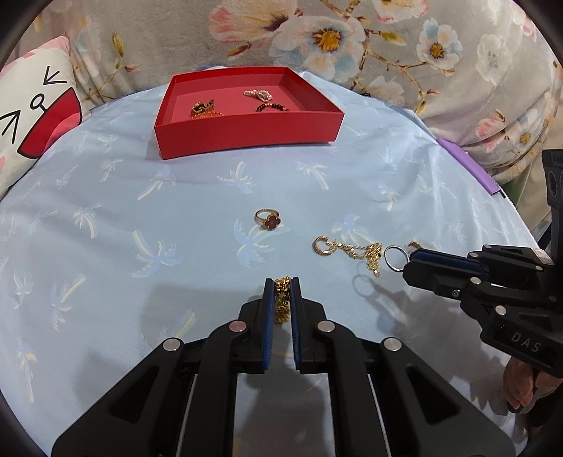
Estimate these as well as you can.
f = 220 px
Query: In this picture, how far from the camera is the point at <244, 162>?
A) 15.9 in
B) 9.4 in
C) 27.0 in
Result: B
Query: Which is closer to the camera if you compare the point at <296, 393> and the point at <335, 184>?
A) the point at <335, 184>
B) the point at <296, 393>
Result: B
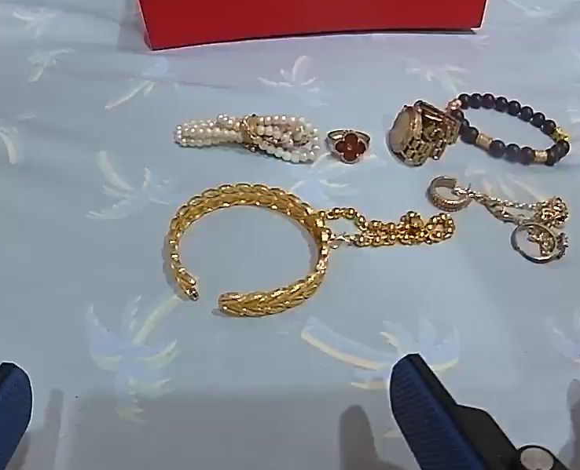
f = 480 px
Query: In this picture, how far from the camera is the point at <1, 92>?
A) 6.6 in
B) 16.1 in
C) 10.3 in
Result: C
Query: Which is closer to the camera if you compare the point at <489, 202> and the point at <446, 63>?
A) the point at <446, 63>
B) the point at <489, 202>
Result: B
